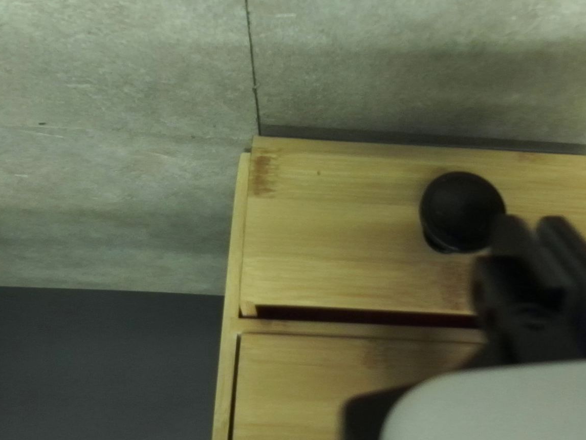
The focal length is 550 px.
> the round black knob at x=462, y=210, width
Roughly is fine.
Approx. 3 centimetres.
> How far back from the lens is the drawer at x=335, y=233? Roughly is fine.
Approx. 22 centimetres.
> how far away is the round black knob at x=462, y=210 from the camera in this shot
Roughly is fine.
Approx. 20 centimetres.
